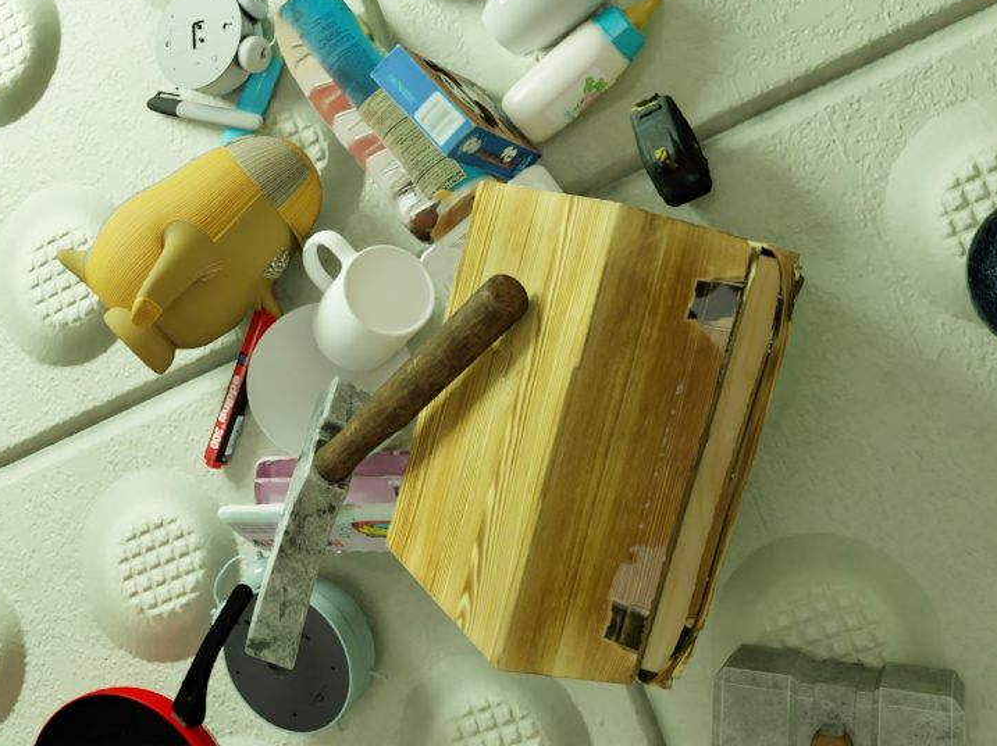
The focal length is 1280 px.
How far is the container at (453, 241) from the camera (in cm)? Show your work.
Opposite edges: (548, 169), (432, 285)
Physical size across the view ≈ 12.8 cm
Size in the image = √((548 - 432)² + (285 - 169)²) = 164 px
Distance from the camera = focal length · physical size / size in the image = 1280 · 12.8 / 164 = 99.9 cm
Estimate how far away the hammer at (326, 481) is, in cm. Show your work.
Opposite edges: (495, 275), (247, 652)
Physical size across the view ≈ 29.9 cm
Size in the image = √((495 - 247)² + (652 - 275)²) = 451 px
Distance from the camera = focal length · physical size / size in the image = 1280 · 29.9 / 451 = 84.9 cm
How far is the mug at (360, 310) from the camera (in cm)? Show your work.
Opposite edges: (341, 235), (341, 368)
Physical size across the view ≈ 10.4 cm
Size in the image = 368 - 235 = 133 px
Distance from the camera = focal length · physical size / size in the image = 1280 · 10.4 / 133 = 100.1 cm
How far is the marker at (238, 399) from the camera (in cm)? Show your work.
Opposite edges: (264, 310), (212, 469)
Physical size across the view ≈ 14.2 cm
Size in the image = √((264 - 212)² + (469 - 310)²) = 167 px
Distance from the camera = focal length · physical size / size in the image = 1280 · 14.2 / 167 = 108.8 cm
